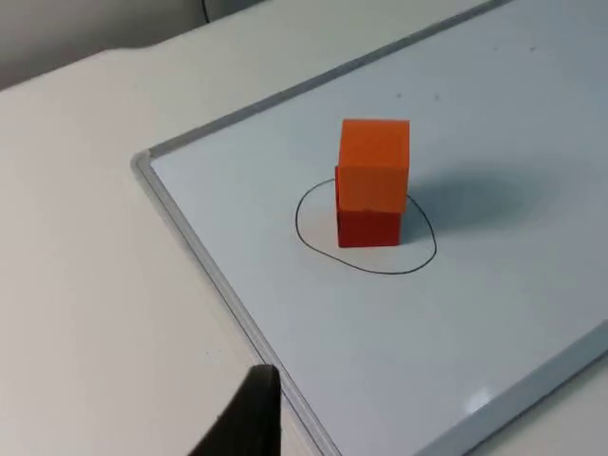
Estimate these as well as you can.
At what distance from the camera does the spot at pixel 565,127 appear in cm?
Maybe 55cm.
What's the range from the camera to the spot at pixel 305,85 in cm?
Estimated at 63cm.
Where along the depth axis is the spot at pixel 181,426, counting from the camera in cm?
40cm from the camera.
Is the spot at pixel 477,107 at less than 30cm from the camera?
no
Check which of the spot at pixel 50,139 and the spot at pixel 573,152 is farther from the camera.
The spot at pixel 50,139 is the more distant one.
